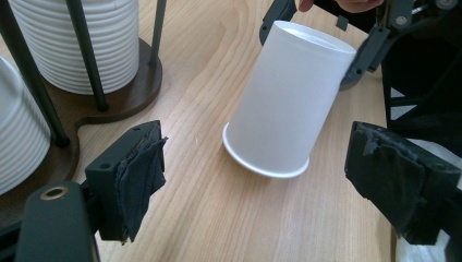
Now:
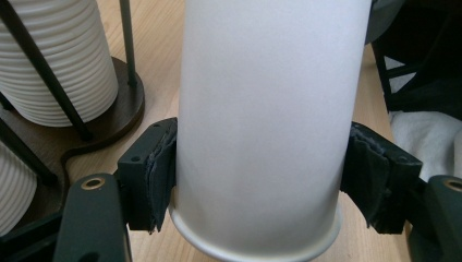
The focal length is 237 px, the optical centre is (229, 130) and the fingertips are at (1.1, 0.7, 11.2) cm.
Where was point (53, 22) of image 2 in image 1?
out of view
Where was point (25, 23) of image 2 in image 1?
out of view
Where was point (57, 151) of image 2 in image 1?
[72, 116]
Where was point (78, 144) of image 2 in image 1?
[94, 113]
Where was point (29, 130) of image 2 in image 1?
[49, 92]
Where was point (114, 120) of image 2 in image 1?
[131, 97]
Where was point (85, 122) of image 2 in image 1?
[105, 94]
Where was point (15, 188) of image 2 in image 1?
[32, 143]
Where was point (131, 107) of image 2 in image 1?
[148, 87]
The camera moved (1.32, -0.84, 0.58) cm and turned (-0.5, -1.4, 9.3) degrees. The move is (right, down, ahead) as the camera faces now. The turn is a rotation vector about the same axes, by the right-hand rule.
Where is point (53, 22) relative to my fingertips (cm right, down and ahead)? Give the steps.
Match in image 1: out of view, so can't triangulate
Depth ≈ 12.2 cm
Right of the camera = (x − centre x) × depth ÷ focal length = (53 − 229) × 12.2 ÷ 237 = -9.1 cm
Down from the camera = (y − centre y) × depth ÷ focal length = (22 − 130) × 12.2 ÷ 237 = -5.6 cm
From the fingertips = (right, down, depth) − fingertips = (-9.1, -5.6, 12.2) − (1.1, 0.7, 11.2) = (-10.2, -6.3, 1.0) cm
If I closed now, would that point be between the fingertips? no
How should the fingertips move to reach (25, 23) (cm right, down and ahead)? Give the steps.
Match in image 1: out of view, so can't triangulate
Depth ≈ 11.4 cm
Right of the camera = (x − centre x) × depth ÷ focal length = (25 − 229) × 11.4 ÷ 237 = -9.8 cm
Down from the camera = (y − centre y) × depth ÷ focal length = (23 − 130) × 11.4 ÷ 237 = -5.1 cm
From the fingertips = (right, down, depth) − fingertips = (-9.8, -5.1, 11.4) − (1.1, 0.7, 11.2) = (-10.9, -5.8, 0.2) cm
If I closed now, would that point be between the fingertips? no
